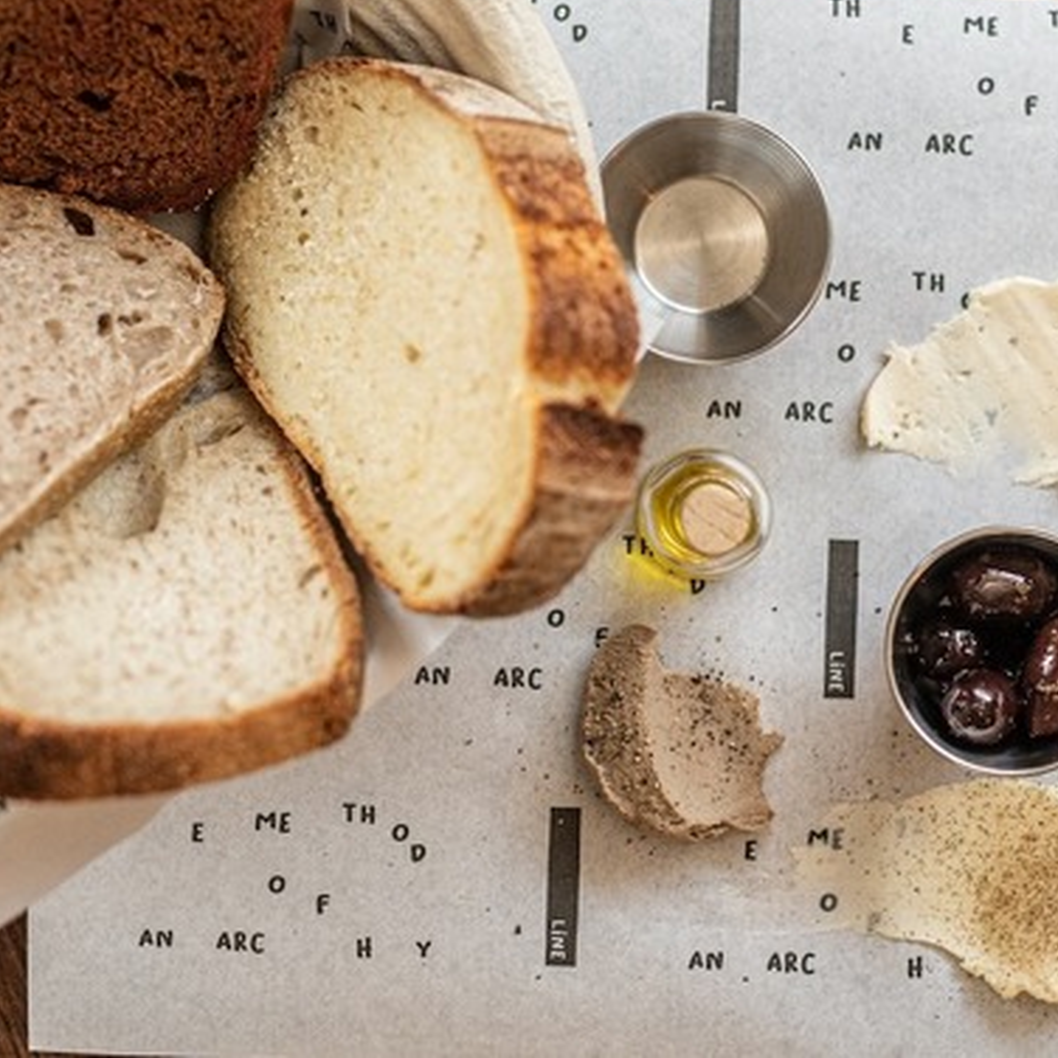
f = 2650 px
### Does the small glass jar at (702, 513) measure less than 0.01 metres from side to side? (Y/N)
N

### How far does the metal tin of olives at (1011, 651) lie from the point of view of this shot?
67.7 centimetres

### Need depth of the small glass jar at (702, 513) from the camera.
67.0 centimetres

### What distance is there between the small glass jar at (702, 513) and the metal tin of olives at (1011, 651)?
8.7 centimetres

